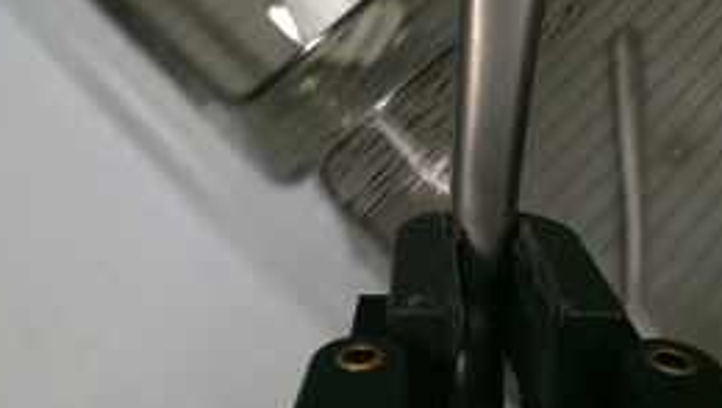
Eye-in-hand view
camera to pixel <409, 31> distance pls
Answer in a sentence.
=> The camera sees pixel <409, 31> at a depth of 26.3 centimeters.
how far away is pixel <692, 92> from pixel <342, 323>
Answer in a sentence.
=> In the real scene, pixel <342, 323> and pixel <692, 92> are separated by 18.4 centimeters, point to point.
How far does pixel <592, 129> lie from the point of view of this shot? Answer in a sentence.
=> Measured from the camera, pixel <592, 129> is 25.6 centimeters away.
Find the depth of pixel <342, 323>. Answer in a sentence.
=> The scene depth at pixel <342, 323> is 23.8 centimeters.
What distance separates pixel <692, 92> from the camera? Answer in a sentence.
=> Measured from the camera, pixel <692, 92> is 25.8 centimeters away.
Where along the depth axis is pixel <98, 328>, counting from the camera? Answer in a sentence.
=> The scene depth at pixel <98, 328> is 24.9 centimeters.
How far is pixel <98, 328> located from pixel <592, 129>? Tell me briefly.
=> Straight-line distance, pixel <98, 328> to pixel <592, 129>: 22.2 centimeters.
Depth of pixel <667, 262> from the viewer? Answer in a sentence.
=> The scene depth at pixel <667, 262> is 23.6 centimeters.
